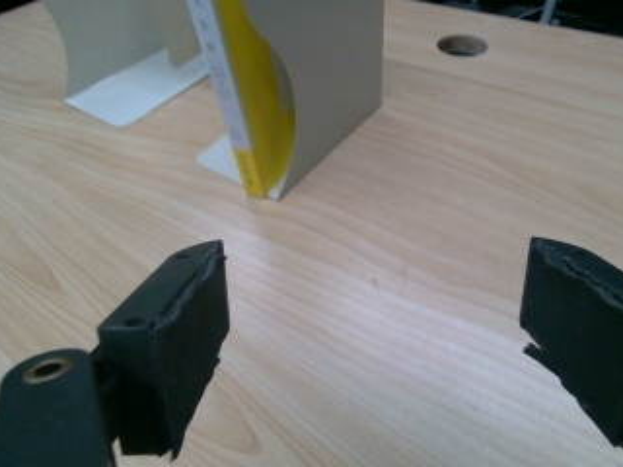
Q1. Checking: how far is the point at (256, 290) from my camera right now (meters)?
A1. about 0.241 meters

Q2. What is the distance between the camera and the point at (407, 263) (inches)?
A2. about 9.5 inches

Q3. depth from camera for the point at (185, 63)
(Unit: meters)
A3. about 0.394 meters

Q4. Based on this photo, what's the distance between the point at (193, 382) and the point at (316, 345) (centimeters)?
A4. about 14.3 centimeters

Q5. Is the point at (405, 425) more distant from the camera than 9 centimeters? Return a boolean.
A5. true

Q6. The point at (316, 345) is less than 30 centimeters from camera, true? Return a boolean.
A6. true

